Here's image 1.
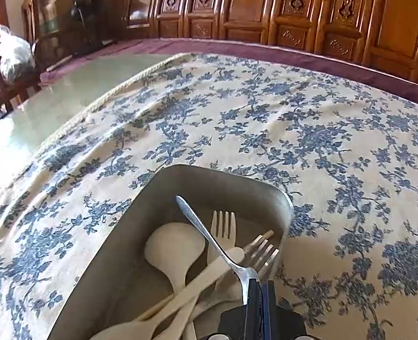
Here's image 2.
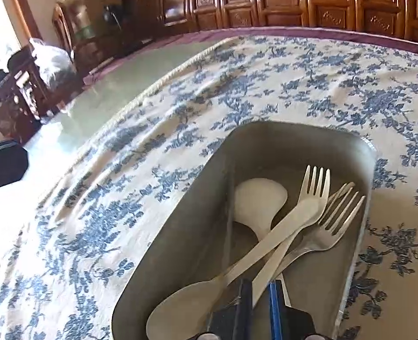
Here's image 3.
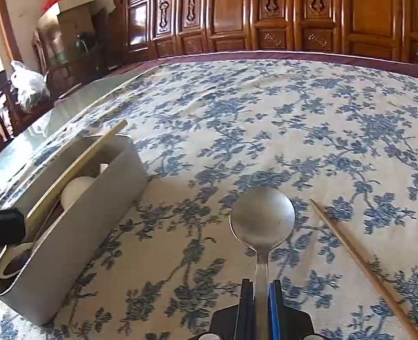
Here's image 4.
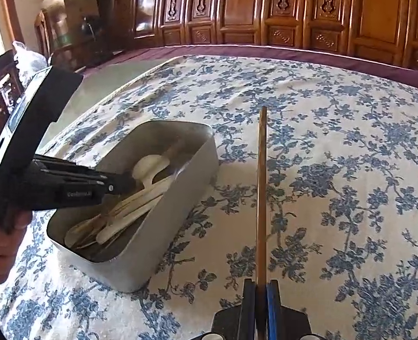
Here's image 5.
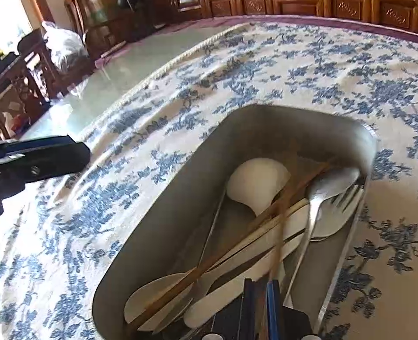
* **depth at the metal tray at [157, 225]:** 17.9 centimeters
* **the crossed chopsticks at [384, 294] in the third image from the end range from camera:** 13.3 centimeters
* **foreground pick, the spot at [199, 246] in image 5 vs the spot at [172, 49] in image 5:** the spot at [199, 246] in image 5
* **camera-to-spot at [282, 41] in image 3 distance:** 116.7 centimeters
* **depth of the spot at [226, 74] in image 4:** 63.2 centimeters
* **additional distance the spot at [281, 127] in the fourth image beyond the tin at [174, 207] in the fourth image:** 13.8 centimeters
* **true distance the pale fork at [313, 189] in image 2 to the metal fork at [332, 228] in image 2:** 3.5 centimeters
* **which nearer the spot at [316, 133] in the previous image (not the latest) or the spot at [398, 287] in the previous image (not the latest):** the spot at [398, 287] in the previous image (not the latest)
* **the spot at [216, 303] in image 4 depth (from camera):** 20.9 centimeters
